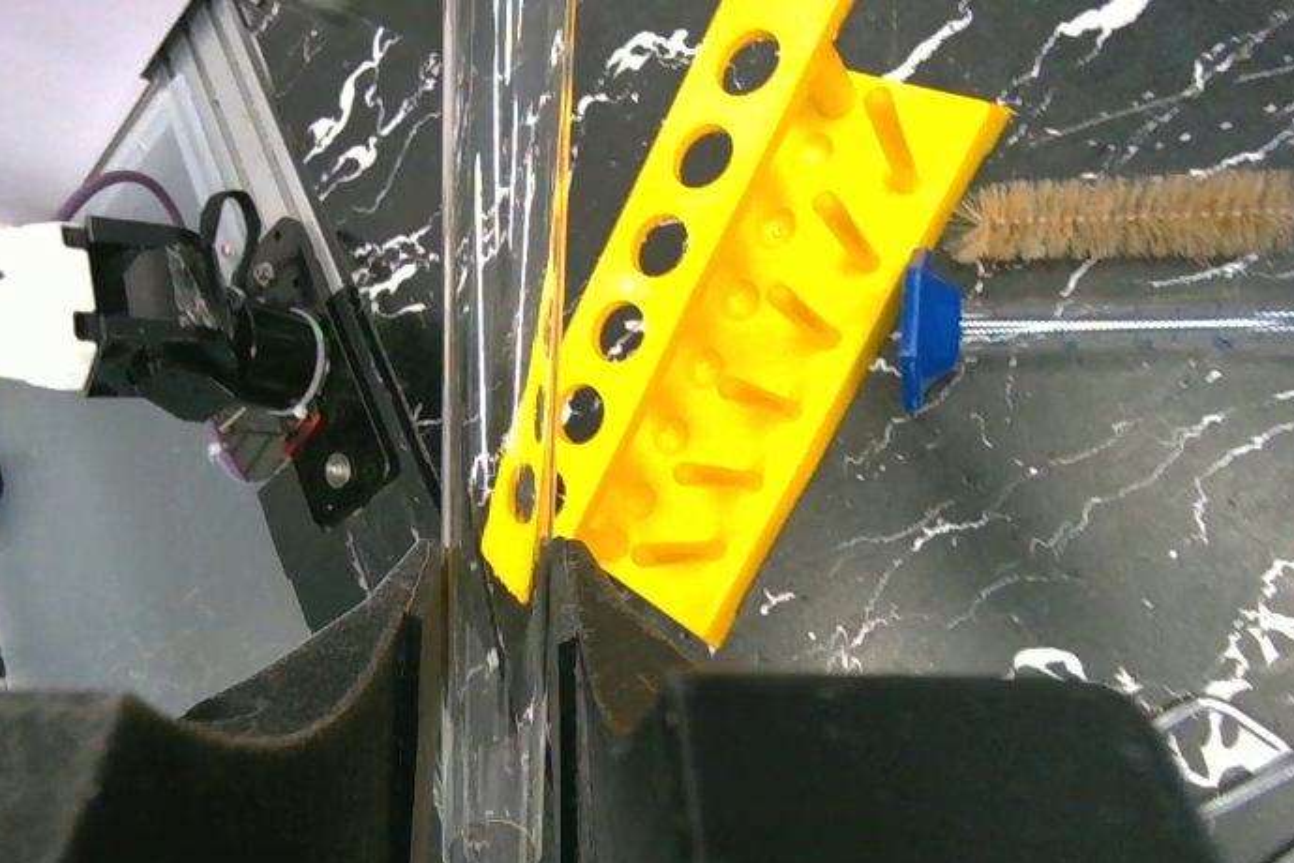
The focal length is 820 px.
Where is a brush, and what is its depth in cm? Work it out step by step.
Position in the image: (1227, 214)
Edge pixels: (1138, 179), (1142, 257)
Apparent size = √((1142 - 1138)² + (257 - 179)²) = 78 px
Real size ≈ 2.5 cm
Distance from the camera = focal length × real size / apparent size = 820 × 2.5 / 78 = 26.3 cm
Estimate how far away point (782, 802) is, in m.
0.031
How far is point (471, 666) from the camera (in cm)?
12.7
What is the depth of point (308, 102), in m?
0.529
